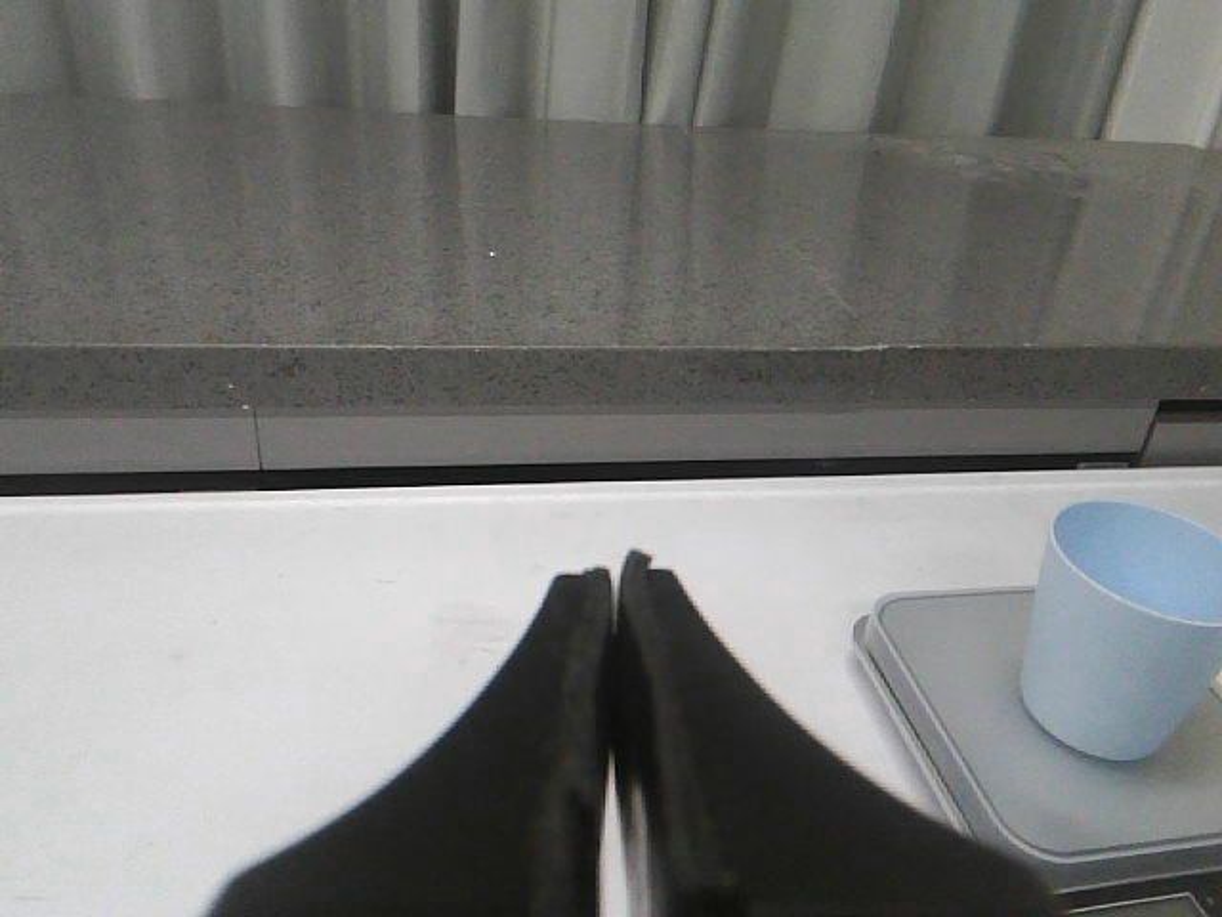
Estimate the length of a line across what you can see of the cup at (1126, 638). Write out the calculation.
Physical size ≈ 10.1 cm
Edge pixels: (1105, 756), (1150, 506)
Size in pixels = √((1150 - 1105)² + (756 - 506)²) = 254 px
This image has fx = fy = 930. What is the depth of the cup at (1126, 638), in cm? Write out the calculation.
Distance from the camera = focal length · physical size / size in pixels = 930 · 10.1 / 254 = 37.0 cm
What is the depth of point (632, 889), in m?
0.096
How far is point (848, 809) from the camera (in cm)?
6.8
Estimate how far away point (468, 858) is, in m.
0.062
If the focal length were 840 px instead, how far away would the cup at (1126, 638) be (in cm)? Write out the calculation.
Distance from the camera = focal length · physical size / size in pixels = 840 · 10.1 / 254 = 33.4 cm
